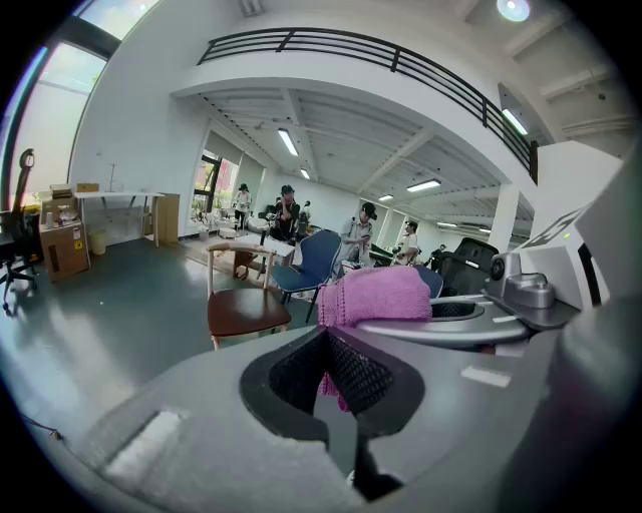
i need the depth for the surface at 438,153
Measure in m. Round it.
approximately 1.9 metres
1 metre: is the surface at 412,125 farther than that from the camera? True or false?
true
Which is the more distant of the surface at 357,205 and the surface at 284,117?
the surface at 357,205
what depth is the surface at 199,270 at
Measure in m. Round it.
approximately 1.5 metres
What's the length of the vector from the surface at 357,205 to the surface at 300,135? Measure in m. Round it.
approximately 3.3 metres
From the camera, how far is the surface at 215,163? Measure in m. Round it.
approximately 3.1 metres
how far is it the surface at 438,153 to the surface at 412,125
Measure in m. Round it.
approximately 0.7 metres
